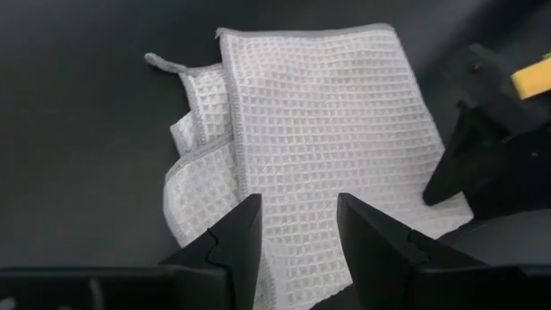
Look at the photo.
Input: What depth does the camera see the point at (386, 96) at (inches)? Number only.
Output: 10.5
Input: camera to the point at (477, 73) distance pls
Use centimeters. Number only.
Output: 15.6
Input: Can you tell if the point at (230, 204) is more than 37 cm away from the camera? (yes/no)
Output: No
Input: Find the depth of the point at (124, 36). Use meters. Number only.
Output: 0.226
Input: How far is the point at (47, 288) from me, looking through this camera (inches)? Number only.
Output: 1.4
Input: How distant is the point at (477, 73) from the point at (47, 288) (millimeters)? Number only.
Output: 193
